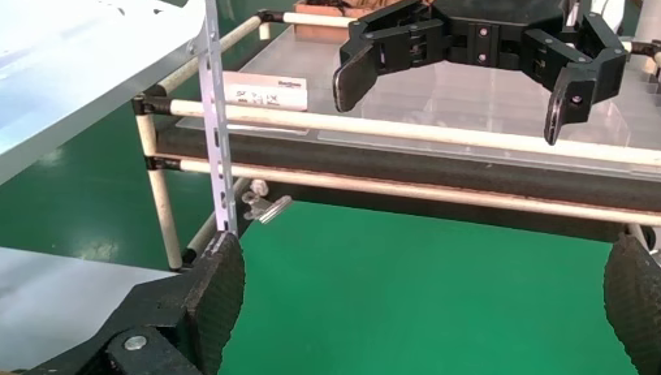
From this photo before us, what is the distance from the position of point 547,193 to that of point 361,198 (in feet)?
1.054

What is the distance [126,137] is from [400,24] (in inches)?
105.36

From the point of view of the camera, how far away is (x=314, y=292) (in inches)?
26.69

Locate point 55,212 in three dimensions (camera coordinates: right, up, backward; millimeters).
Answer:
(-1049, -102, -2306)

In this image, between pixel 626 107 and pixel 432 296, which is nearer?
pixel 432 296

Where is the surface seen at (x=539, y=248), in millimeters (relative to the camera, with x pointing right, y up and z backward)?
(283, -82, -738)

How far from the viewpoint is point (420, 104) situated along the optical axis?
1.148m

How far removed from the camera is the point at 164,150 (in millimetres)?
1080

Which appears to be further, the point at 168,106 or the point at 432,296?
the point at 168,106

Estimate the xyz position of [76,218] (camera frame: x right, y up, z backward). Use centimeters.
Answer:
(-95.8, -12.1, -227.0)

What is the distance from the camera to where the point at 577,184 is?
3.003ft

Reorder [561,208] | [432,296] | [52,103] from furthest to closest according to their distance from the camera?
1. [561,208]
2. [432,296]
3. [52,103]

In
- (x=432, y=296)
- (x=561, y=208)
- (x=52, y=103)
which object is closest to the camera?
(x=52, y=103)

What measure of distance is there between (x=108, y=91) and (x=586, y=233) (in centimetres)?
77.3

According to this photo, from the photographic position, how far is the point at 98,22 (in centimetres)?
65.8

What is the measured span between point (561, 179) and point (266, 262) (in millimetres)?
522

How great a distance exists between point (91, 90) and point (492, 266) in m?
0.491

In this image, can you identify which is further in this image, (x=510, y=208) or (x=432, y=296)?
(x=510, y=208)

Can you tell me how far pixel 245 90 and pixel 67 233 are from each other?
1.378 m

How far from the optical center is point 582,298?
653 mm

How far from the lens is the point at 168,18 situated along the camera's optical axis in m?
0.683

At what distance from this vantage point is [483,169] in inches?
37.52

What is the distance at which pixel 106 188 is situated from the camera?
2455 millimetres
